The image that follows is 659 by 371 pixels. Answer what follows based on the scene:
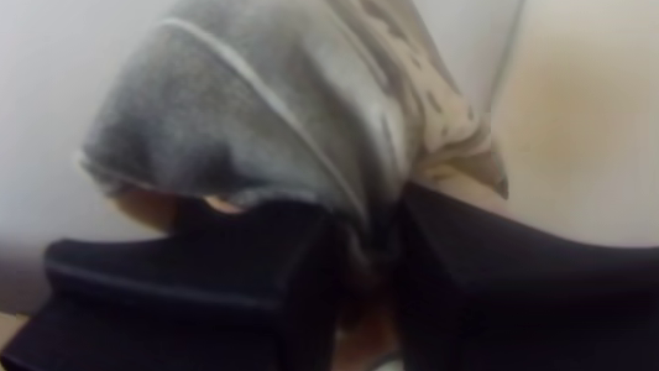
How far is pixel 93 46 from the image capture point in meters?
0.423

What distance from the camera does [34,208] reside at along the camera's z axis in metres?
0.519

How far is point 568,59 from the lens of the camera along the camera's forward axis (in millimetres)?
494

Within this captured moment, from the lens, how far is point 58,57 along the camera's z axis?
0.418 meters

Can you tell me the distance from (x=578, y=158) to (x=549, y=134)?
0.193 feet

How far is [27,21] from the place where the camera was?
0.384 m

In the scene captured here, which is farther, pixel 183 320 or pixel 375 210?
pixel 375 210

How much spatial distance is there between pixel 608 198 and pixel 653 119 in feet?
0.394

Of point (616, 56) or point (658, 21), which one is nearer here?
point (658, 21)

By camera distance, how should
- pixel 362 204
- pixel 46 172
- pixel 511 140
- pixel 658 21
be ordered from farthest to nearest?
pixel 511 140
pixel 46 172
pixel 658 21
pixel 362 204

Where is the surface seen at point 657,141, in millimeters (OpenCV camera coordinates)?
(384, -28, 395)

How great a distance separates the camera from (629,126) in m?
0.426

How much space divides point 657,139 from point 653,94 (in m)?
0.054

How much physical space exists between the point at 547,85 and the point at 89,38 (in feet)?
1.973

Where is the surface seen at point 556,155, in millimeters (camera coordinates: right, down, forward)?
(314, -29, 533)

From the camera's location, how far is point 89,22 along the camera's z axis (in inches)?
16.00

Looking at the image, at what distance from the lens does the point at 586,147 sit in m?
0.488

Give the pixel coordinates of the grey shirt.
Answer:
(260,68)
